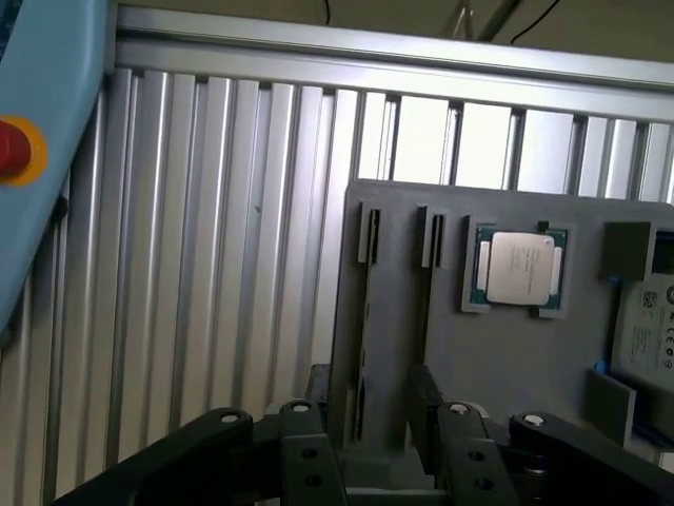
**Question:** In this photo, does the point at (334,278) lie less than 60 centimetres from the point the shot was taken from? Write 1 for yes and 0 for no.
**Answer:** 1

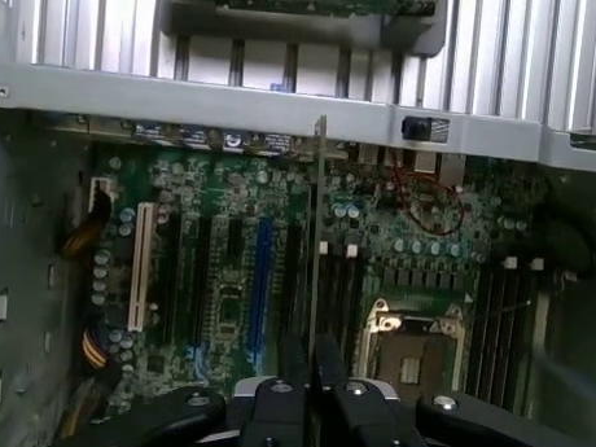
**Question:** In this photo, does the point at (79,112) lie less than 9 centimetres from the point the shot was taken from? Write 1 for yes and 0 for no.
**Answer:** 0

